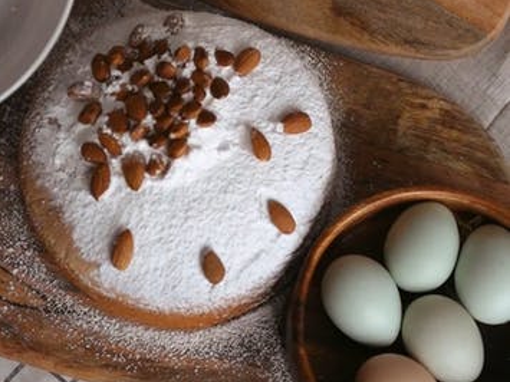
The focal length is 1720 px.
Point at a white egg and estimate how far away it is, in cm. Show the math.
Position in the image: (362, 299)
Opposite edges: (335, 259), (390, 342)
Size in the image = √((390 - 335)² + (342 - 259)²) = 100 px
Actual size ≈ 5.6 cm
Depth = focal length · actual size / size in the image = 1720 · 5.6 / 100 = 96.3 cm
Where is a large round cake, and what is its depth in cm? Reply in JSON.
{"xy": [174, 161], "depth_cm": 97.1}
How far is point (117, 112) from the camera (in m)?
0.985
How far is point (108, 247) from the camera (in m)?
0.973
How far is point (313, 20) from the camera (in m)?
1.081
